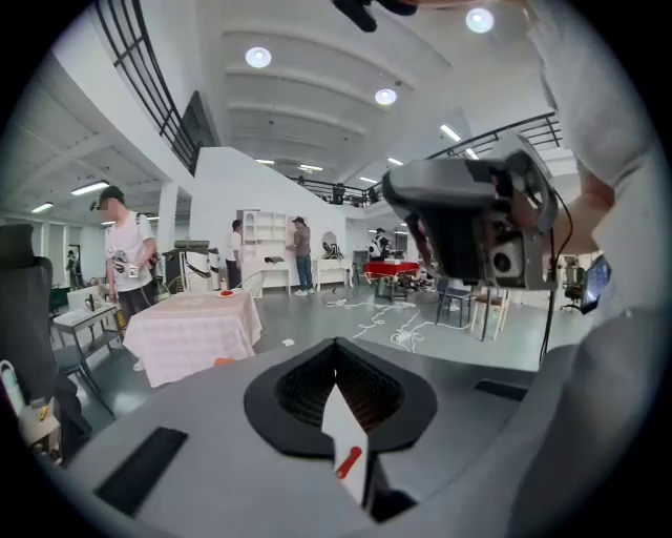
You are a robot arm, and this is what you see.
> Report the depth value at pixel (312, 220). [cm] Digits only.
392.4
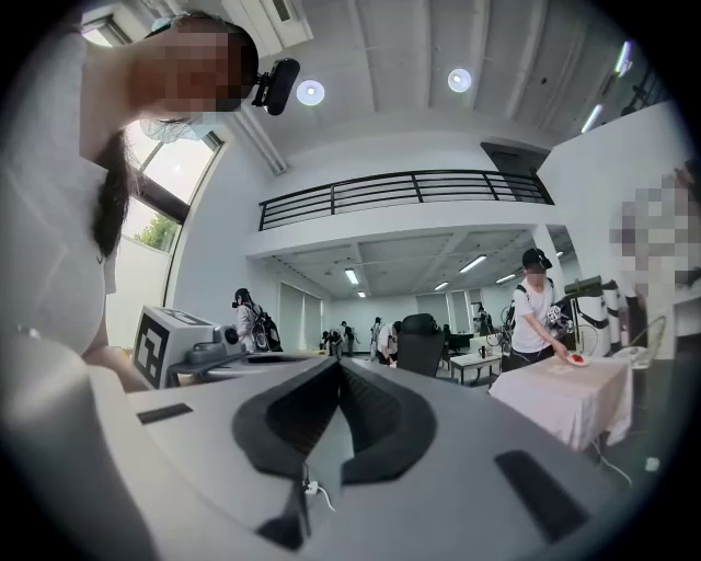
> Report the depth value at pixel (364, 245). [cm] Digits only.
327.9
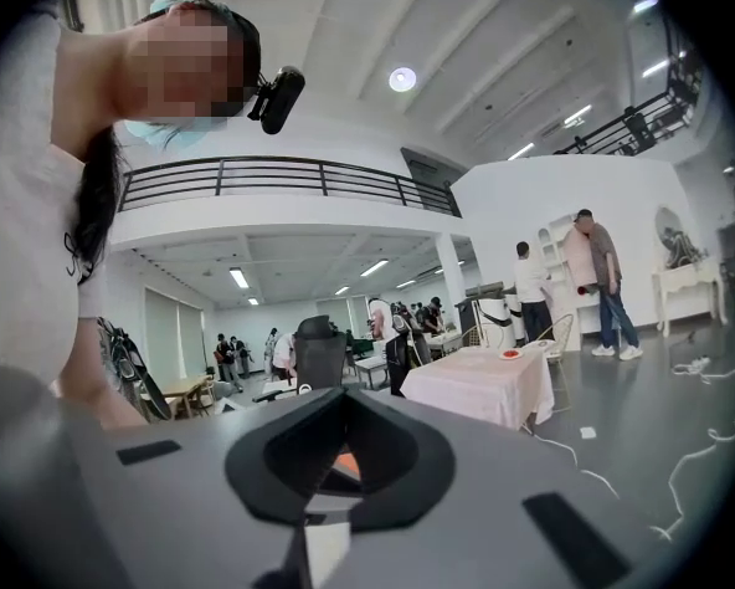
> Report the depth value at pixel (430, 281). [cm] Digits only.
600.9
